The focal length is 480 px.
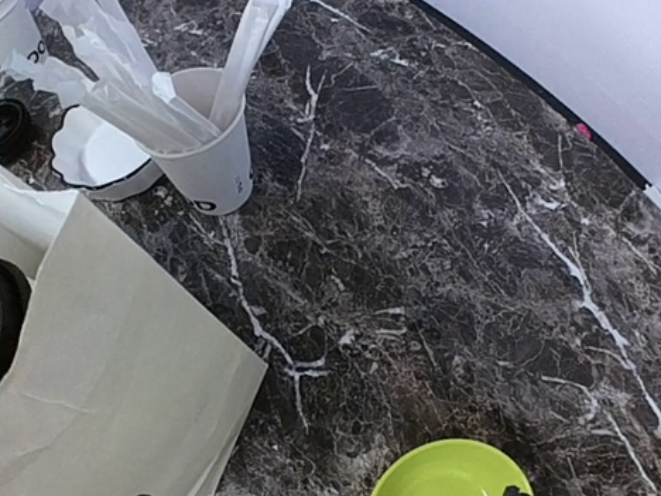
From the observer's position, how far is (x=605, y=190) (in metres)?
0.419

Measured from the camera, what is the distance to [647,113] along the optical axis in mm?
394

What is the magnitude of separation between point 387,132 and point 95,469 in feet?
1.271

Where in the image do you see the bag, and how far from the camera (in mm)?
(103,349), 138 mm

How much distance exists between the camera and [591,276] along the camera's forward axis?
382 millimetres

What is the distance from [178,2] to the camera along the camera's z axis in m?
0.573

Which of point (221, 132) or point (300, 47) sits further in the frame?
point (300, 47)

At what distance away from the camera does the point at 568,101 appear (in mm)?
474

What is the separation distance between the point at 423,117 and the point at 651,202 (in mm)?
249

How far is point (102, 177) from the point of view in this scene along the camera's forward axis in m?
0.439

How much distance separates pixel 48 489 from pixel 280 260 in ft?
0.955

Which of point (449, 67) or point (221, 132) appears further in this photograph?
point (449, 67)

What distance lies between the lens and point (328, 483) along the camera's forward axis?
0.324 meters

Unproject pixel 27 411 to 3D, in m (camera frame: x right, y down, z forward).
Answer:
(-0.082, 0.043, 0.108)

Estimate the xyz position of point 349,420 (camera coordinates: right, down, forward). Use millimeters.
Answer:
(14, 128, 344)

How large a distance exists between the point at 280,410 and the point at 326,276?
114mm

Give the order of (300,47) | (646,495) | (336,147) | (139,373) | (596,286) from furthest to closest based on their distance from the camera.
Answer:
(300,47) > (336,147) > (596,286) > (646,495) > (139,373)

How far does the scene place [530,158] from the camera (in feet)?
1.431
